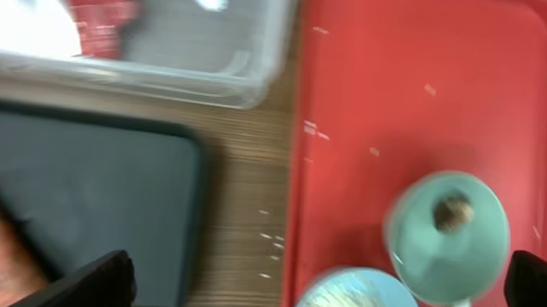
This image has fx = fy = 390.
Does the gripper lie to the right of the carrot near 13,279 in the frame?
yes
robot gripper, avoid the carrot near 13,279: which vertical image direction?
up
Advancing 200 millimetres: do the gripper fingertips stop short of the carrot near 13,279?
no
